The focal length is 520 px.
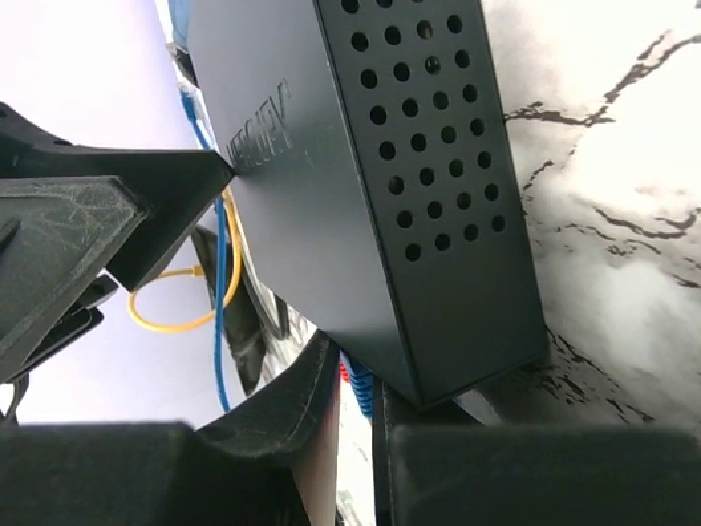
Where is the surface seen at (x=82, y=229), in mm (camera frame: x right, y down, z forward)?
(-73, -9, 147)

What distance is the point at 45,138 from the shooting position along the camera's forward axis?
0.717ft

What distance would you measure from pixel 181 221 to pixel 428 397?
0.15m

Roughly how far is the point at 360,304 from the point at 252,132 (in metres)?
0.06

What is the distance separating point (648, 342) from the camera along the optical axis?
64 mm

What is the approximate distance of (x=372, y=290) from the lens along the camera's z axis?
0.269ft

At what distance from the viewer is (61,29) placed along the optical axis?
57.5cm

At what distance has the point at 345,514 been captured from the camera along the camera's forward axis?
40.2 centimetres

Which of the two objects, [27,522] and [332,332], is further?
[332,332]

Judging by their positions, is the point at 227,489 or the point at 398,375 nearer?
the point at 227,489

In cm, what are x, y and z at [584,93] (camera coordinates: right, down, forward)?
(2.9, -2.1, 6.2)

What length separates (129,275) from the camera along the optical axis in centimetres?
22.2

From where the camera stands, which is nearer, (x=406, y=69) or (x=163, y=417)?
(x=406, y=69)

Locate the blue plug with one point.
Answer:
(359, 388)

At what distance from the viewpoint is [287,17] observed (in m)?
0.08

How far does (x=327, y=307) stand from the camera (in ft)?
0.38

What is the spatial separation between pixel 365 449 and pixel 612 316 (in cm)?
20.6

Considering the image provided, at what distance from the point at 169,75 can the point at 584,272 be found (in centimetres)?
64.1

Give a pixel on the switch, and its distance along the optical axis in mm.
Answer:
(349, 142), 71 mm
